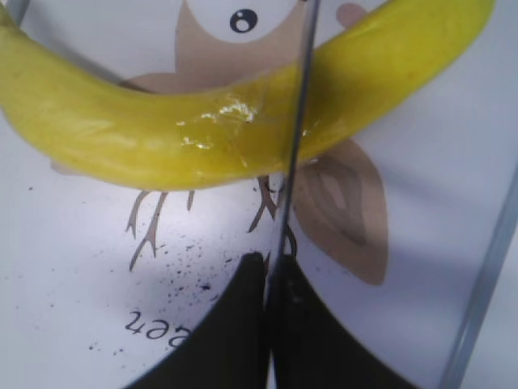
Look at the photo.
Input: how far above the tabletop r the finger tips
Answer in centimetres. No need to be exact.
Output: The tool tip's height over the tabletop is 4 centimeters.
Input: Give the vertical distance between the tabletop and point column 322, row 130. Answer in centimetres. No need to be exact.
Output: Measured up from the tabletop, point column 322, row 130 is at 3 centimeters.
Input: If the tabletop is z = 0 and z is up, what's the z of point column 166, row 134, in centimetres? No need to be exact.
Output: Point column 166, row 134 is 4 centimeters above the tabletop.
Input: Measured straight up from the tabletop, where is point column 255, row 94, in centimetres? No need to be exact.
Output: Measured up from the tabletop, point column 255, row 94 is at 3 centimeters.
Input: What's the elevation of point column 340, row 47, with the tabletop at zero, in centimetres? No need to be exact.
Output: Relative to the tabletop, the height of point column 340, row 47 is 3 centimeters.
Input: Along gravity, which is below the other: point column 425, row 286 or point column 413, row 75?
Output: The one that's lower is point column 425, row 286.
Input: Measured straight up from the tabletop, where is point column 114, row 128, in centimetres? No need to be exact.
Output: Relative to the tabletop, the height of point column 114, row 128 is 4 centimeters.
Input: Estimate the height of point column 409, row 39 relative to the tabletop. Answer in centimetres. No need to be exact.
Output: Point column 409, row 39 is 3 centimeters above the tabletop.
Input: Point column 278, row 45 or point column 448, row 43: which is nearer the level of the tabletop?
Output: The one that's lower is point column 278, row 45.
